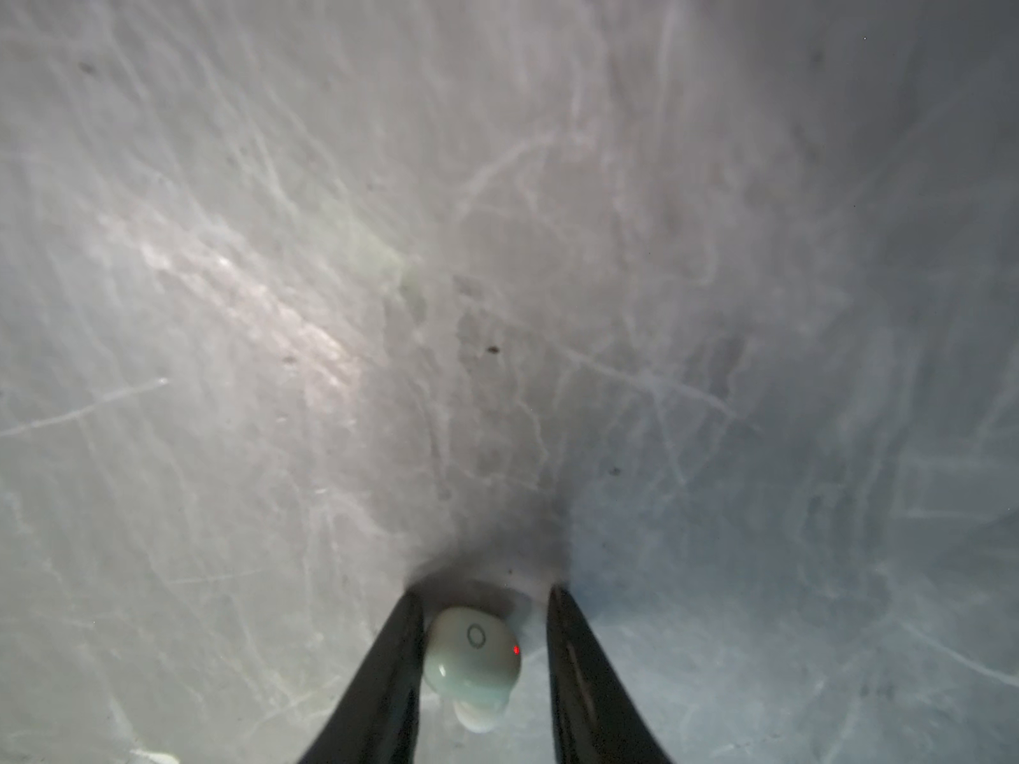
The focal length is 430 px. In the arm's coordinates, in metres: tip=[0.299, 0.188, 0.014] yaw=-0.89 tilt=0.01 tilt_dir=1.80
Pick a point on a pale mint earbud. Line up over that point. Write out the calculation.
Pale mint earbud: pixel (474, 652)
Going straight down, the gripper lands at: (481, 614)
Offset right in the image ≈ -0.001 m
Offset up in the image ≈ 0.001 m
Image right, in the arm's axes = (cos(yaw), sin(yaw)) = (cos(-0.89), sin(-0.89)) = (0.629, -0.777)
Image up, in the arm's axes = (-sin(yaw), cos(yaw)) = (0.777, 0.629)
Move = offset right × image right + offset up × image up = -0.001 × (0.629, -0.777) + 0.001 × (0.777, 0.629) = (0.000, 0.001) m
Target = tip + move = (0.299, 0.188) + (0.000, 0.001) = (0.299, 0.189) m
Distance to move = √(0.000² + 0.001²) = 0.001 m
Lined up before the move (within 0.02 m)? 0.001 < 0.02, so yes
